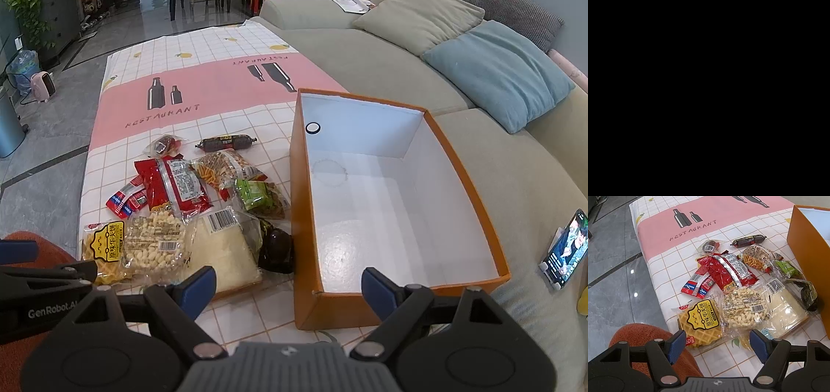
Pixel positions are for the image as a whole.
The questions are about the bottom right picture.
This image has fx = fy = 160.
sensor-to-red foil bag near (729, 270) distance (centimetres):
33.5
distance the dark sausage stick near (748, 240) to the peanut bag near (743, 307) (centimetres):
21.6
distance from the white bread pack near (784, 314) to the red foil bag near (729, 270) (centimetres):
14.2
the white bread pack near (784, 314) camera depth (centimetres):
26.9
the peanut bag near (743, 307) or the dark sausage stick near (748, 240) nearer camera:
peanut bag
camera range to the waffle pack near (699, 323) (centimetres):
28.5
nearer the camera, the spot at (800, 274) or the spot at (674, 238):
spot at (800, 274)
